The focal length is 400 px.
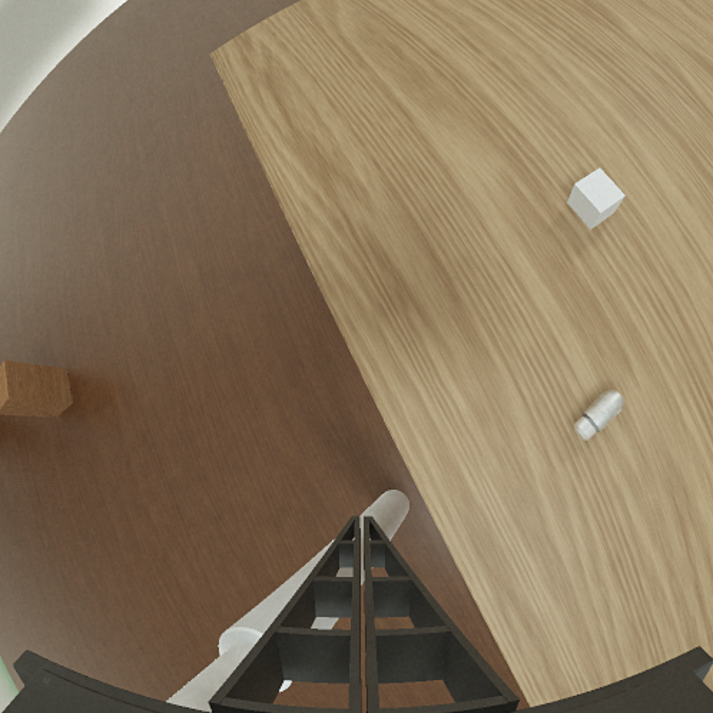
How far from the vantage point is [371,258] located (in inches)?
14.06

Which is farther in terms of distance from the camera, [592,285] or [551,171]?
[551,171]

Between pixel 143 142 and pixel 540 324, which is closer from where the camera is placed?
pixel 540 324

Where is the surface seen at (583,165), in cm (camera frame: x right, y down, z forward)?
(21.9, -18.8, 31.1)

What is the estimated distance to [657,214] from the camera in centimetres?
28.5

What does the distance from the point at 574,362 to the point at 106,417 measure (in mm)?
1684

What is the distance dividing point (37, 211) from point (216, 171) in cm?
161.1

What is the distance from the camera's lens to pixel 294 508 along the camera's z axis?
3.749 ft

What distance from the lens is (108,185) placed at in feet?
5.404

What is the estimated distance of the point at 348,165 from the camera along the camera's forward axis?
37.9 centimetres

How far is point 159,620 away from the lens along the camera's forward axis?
1.242 meters

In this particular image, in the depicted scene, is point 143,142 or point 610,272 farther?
point 143,142

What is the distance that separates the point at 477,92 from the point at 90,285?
6.025ft

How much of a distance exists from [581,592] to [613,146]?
1.408 feet

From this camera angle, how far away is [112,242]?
1.553 metres

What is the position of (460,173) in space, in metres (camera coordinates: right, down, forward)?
(0.098, -0.176, 0.344)

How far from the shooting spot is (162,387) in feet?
4.406
